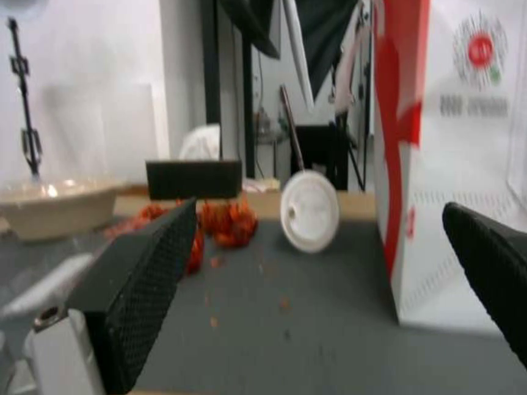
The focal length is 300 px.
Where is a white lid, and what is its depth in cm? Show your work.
Pixel: (310, 210)
Opposite edges: (280, 211), (339, 211)
Size in the image = 339 − 280 = 59 px
Physical size ≈ 8.8 cm
Depth = focal length × physical size / size in the image = 300 × 8.8 / 59 = 44.7 cm
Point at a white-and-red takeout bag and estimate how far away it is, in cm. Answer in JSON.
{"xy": [481, 82], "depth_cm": 24.2}
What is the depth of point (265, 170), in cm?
194.2
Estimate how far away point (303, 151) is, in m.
2.85
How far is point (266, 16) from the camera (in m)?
1.31
